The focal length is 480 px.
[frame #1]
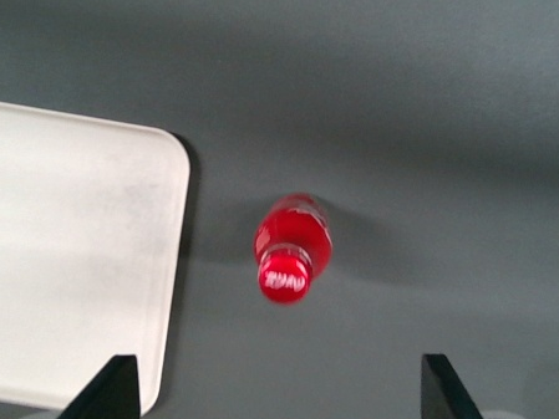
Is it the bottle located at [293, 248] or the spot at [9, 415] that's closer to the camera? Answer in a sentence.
Looking at the bottle located at [293, 248] and the spot at [9, 415], what sits nearer the lens is the bottle located at [293, 248].
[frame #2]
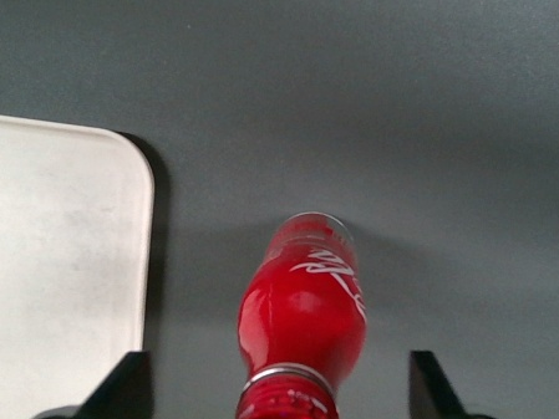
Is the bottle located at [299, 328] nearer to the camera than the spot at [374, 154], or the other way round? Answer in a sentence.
Of the spot at [374, 154] and the bottle located at [299, 328], the camera is closer to the bottle located at [299, 328].
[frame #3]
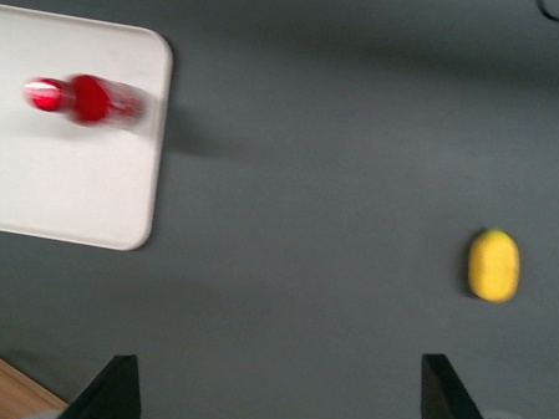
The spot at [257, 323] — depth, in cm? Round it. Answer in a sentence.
The spot at [257, 323] lies at roughly 61 cm from the camera.
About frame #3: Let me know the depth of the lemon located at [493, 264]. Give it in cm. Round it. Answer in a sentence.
The lemon located at [493, 264] lies at roughly 54 cm from the camera.
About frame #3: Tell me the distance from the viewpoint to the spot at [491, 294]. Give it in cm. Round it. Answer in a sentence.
The spot at [491, 294] lies at roughly 55 cm from the camera.
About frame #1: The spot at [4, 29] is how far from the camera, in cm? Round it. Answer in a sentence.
From where the picture was taken, the spot at [4, 29] is about 41 cm away.
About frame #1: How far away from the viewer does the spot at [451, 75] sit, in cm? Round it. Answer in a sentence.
Looking through the camera, the spot at [451, 75] is about 40 cm away.
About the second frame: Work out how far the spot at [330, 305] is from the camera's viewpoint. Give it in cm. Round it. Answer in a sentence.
The range from the camera to the spot at [330, 305] is 16 cm.
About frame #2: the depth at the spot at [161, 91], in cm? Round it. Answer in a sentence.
The spot at [161, 91] sits 28 cm from the camera.
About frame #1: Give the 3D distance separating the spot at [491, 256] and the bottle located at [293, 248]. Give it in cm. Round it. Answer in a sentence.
The direct distance between the spot at [491, 256] and the bottle located at [293, 248] works out to 25 cm.
